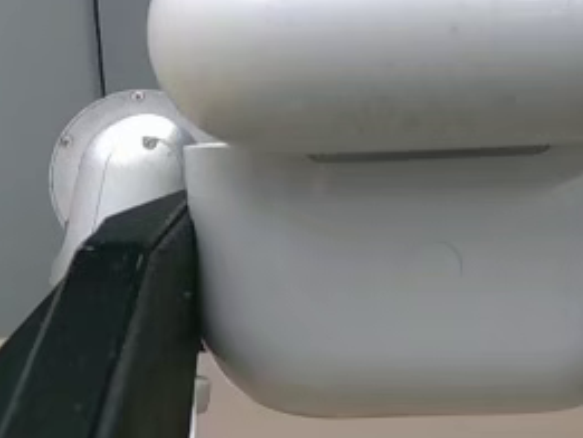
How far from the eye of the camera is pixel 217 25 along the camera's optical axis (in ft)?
0.25

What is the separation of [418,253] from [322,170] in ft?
0.04

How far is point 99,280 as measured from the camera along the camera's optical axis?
3.04 inches

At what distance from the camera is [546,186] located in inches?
3.35

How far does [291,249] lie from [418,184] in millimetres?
14

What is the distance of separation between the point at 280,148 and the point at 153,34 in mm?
16

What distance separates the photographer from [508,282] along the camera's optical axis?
0.287 feet

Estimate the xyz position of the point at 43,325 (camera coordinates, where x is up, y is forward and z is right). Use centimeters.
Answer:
(-0.8, 7.2, -2.0)

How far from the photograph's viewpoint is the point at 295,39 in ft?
0.24

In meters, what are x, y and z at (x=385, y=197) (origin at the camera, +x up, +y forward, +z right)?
(0.002, 0.087, 0.009)

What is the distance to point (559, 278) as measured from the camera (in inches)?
3.41

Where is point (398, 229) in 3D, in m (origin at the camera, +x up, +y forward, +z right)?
(-0.001, 0.088, 0.011)

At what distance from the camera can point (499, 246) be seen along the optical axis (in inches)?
3.42

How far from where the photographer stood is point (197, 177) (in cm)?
9.1

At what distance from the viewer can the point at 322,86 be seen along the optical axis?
0.247 ft
